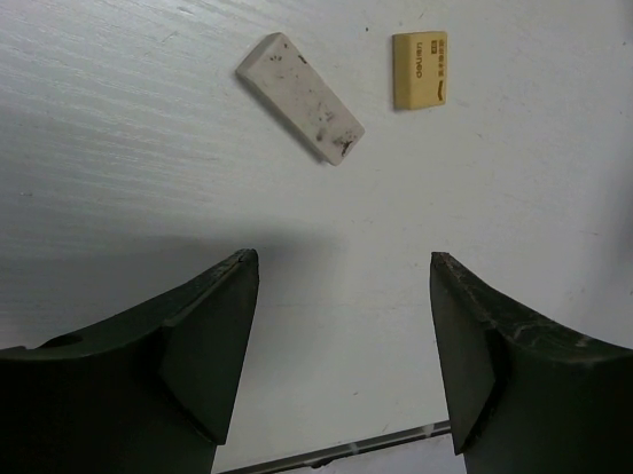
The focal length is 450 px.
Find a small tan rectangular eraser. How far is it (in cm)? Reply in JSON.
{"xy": [419, 52], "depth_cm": 19.2}
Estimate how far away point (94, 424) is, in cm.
6.1
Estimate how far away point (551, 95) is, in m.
0.271
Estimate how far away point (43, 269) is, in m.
0.150
